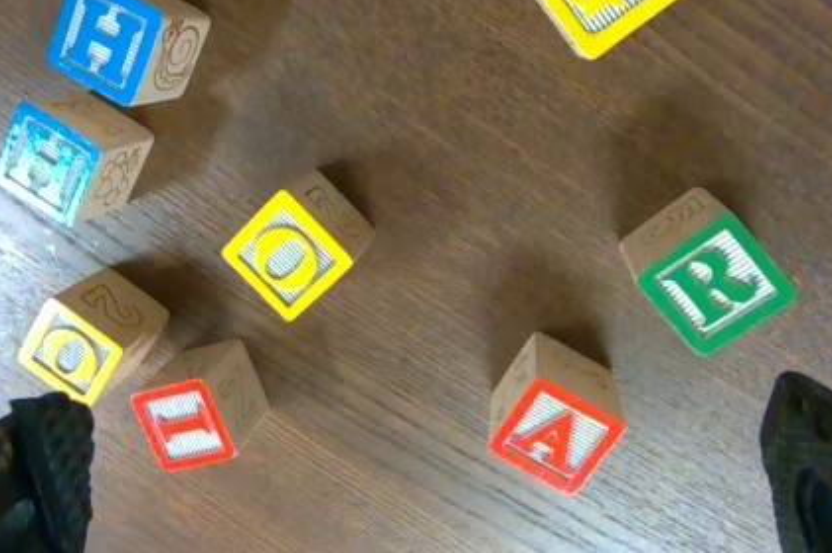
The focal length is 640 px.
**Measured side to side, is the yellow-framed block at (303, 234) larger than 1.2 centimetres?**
Yep.

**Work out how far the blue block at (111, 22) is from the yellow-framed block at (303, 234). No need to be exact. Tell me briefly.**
I'd say 8 centimetres.

